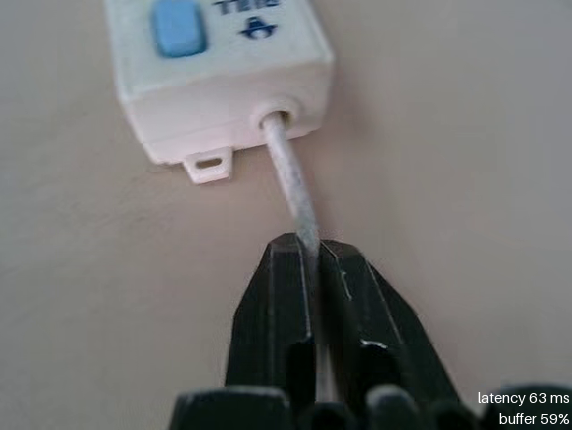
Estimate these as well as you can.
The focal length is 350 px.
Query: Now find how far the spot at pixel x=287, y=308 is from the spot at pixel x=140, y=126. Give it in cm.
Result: 7.1 cm.
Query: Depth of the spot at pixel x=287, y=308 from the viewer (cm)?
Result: 6.5 cm.
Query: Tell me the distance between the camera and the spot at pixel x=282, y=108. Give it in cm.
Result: 11.1 cm.
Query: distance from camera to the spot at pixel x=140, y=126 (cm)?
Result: 10.3 cm.
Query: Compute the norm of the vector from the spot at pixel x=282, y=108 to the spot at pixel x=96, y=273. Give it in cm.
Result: 7.7 cm.
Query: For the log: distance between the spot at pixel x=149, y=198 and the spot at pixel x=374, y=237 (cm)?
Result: 7.5 cm.
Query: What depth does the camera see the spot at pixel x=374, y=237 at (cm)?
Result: 11.3 cm.
